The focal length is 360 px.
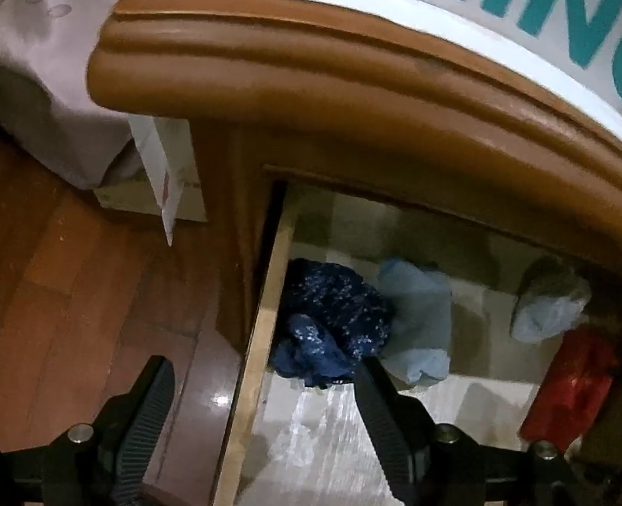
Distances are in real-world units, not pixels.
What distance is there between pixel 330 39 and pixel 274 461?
245mm

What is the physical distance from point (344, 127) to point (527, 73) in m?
0.06

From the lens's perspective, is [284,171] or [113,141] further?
[113,141]

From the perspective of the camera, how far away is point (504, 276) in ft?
1.04

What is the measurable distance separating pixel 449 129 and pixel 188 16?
0.07 meters

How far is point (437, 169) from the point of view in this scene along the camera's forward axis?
0.09 meters

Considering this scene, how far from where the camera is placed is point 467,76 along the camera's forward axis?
7.5 centimetres

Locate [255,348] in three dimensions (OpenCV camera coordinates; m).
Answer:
(-0.029, 0.052, 0.189)

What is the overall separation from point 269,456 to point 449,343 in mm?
147

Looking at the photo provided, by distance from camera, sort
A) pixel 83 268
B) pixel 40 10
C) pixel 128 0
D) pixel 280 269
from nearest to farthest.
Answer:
pixel 128 0 < pixel 280 269 < pixel 40 10 < pixel 83 268

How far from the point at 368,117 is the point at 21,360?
620 millimetres

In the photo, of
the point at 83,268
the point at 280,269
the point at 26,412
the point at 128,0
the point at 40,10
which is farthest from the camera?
the point at 83,268

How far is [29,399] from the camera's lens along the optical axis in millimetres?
400

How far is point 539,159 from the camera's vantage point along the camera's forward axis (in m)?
0.08

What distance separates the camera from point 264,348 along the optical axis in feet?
0.62

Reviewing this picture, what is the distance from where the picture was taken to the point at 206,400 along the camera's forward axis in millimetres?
463

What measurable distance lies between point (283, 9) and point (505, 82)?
57 millimetres

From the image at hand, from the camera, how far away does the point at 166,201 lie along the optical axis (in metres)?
0.23

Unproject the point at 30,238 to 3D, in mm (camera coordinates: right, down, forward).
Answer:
(-512, -32, 520)

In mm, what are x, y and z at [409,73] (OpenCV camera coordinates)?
(24, -42, 75)

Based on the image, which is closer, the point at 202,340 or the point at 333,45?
the point at 333,45

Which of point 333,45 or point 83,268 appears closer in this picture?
point 333,45

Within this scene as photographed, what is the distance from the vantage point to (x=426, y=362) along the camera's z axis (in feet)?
0.72
